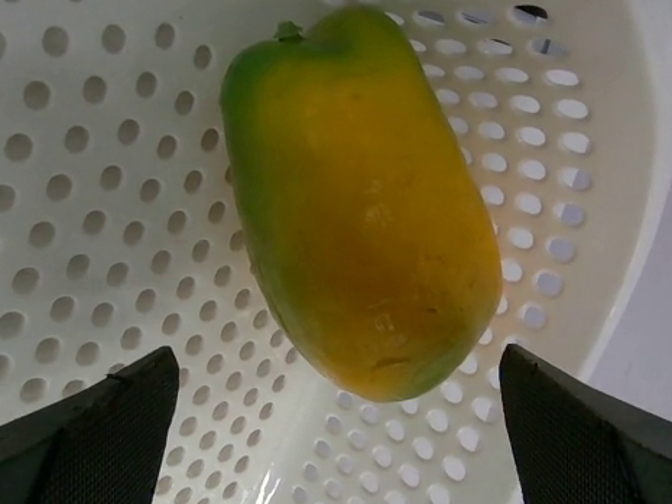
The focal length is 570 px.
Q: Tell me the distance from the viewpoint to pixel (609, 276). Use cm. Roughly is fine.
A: 15 centimetres.
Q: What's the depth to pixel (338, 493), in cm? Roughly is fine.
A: 21 centimetres.
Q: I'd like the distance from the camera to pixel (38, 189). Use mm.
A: 124 millimetres.
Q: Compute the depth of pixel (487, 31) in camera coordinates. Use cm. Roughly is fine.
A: 13 centimetres.
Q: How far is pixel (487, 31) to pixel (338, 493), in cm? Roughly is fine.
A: 17 centimetres.
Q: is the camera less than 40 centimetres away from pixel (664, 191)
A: Yes.
